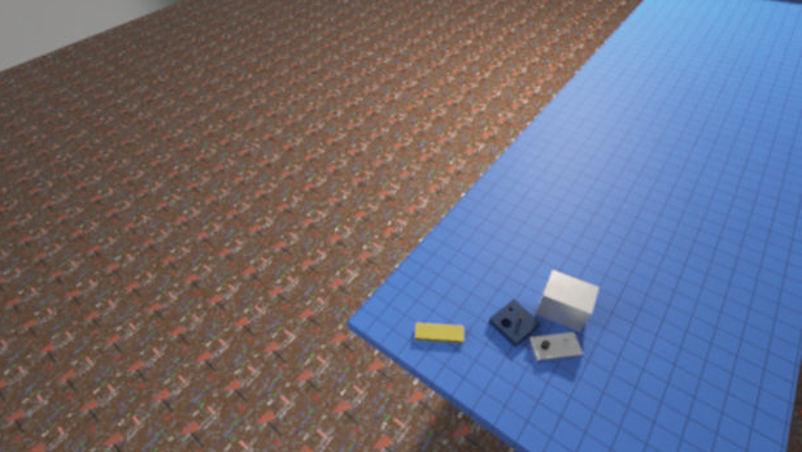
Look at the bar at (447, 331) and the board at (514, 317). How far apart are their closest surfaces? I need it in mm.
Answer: around 46mm
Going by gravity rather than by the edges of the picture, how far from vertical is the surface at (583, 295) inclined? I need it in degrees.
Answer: around 90°
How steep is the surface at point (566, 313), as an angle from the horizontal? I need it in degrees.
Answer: around 90°
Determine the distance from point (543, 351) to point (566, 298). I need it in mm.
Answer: around 94mm
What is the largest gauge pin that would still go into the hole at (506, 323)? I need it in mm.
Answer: around 18mm
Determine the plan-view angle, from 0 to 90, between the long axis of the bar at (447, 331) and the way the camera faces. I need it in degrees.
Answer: around 83°
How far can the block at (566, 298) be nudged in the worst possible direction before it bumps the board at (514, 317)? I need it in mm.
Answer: around 16mm
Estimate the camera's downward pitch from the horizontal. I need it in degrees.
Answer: around 48°
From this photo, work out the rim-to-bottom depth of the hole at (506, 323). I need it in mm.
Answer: around 14mm
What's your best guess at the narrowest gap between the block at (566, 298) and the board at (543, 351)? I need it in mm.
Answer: around 13mm
